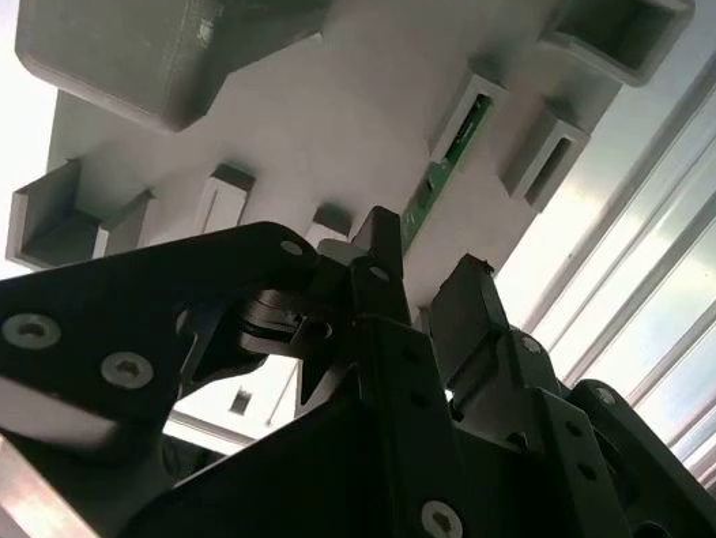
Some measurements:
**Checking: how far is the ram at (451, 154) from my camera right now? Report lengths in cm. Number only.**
21.3

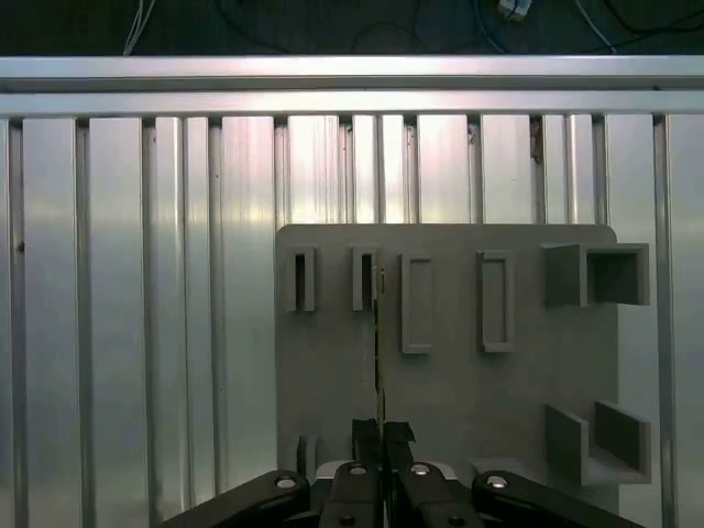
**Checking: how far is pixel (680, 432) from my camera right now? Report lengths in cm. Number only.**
26.9

